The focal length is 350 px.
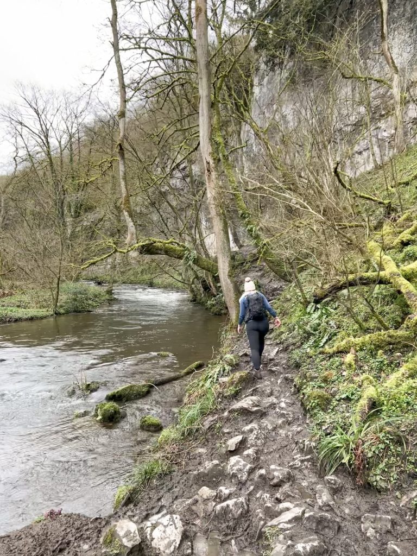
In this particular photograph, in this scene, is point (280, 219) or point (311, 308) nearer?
point (311, 308)

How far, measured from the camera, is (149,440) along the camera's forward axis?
565cm

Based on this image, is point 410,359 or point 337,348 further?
point 337,348

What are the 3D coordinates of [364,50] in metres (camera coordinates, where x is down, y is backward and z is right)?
(-10.53, -16.19, 7.21)

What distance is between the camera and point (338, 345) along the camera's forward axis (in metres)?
5.32

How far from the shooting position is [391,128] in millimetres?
15312

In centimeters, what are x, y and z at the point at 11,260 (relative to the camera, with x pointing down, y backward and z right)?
(-105, -2153, -1213)

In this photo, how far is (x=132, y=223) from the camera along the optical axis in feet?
34.2

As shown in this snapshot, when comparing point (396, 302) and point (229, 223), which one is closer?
point (396, 302)

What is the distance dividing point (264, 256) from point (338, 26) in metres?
13.5

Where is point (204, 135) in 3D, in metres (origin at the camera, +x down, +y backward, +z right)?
(-3.84, -9.41, -0.11)

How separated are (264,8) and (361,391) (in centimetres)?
1951

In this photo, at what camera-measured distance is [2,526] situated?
3941 mm

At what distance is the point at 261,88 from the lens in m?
23.2

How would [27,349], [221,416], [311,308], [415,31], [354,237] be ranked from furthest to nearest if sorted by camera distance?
[415,31] → [27,349] → [311,308] → [354,237] → [221,416]

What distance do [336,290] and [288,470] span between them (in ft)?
12.7

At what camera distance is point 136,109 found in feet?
49.6

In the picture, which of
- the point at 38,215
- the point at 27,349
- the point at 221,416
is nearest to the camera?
the point at 221,416

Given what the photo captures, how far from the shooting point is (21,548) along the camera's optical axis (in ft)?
11.1

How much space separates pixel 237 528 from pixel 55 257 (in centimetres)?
1766

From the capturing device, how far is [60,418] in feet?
22.0

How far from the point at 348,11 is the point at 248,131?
8349mm

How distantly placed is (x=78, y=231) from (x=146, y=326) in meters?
12.9
